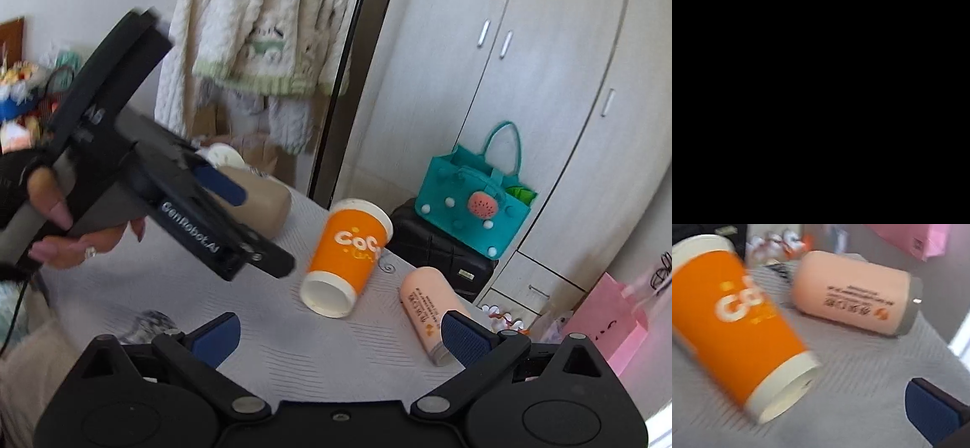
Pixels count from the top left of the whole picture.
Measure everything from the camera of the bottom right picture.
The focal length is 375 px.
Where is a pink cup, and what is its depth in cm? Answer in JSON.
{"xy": [853, 293], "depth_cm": 32.2}
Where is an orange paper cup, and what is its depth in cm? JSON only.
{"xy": [730, 323], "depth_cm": 25.1}
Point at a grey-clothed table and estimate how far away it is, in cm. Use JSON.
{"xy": [853, 386], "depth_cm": 30.4}
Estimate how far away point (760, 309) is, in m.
0.261
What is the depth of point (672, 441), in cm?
24.0
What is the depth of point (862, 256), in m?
1.155
